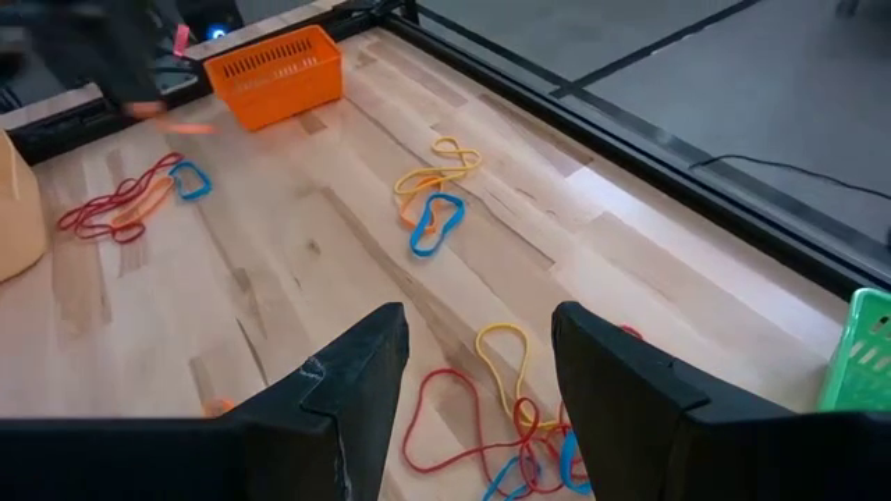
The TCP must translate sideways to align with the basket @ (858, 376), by 9.5 in right.
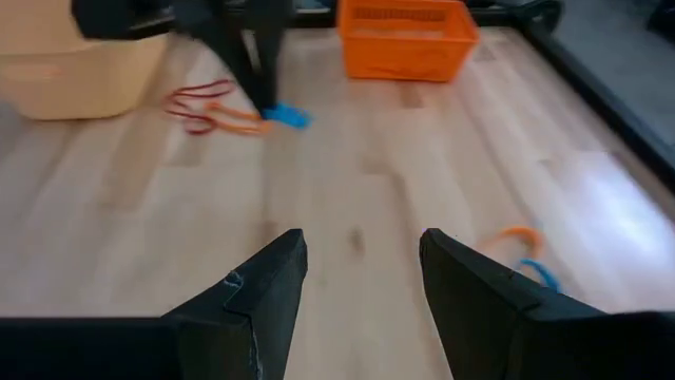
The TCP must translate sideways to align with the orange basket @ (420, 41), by 3.1 in right.
